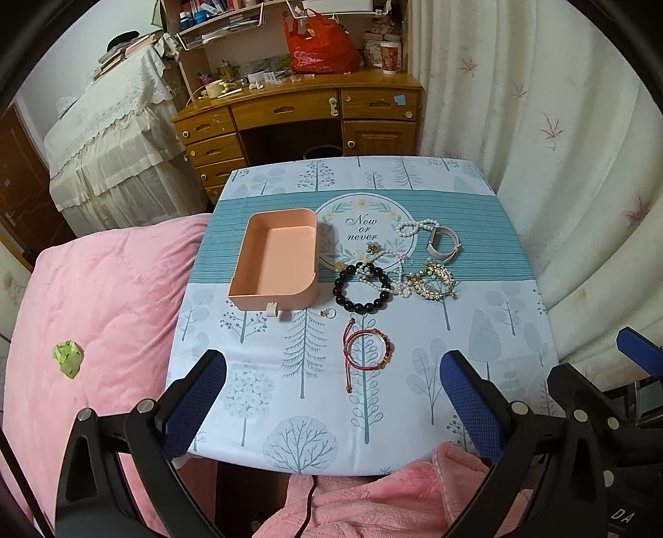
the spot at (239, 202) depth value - 54 centimetres.
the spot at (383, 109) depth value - 89 centimetres.
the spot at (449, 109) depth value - 59 centimetres.
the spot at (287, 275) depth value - 42 centimetres.
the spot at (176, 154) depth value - 109 centimetres.
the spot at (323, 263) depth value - 43 centimetres.
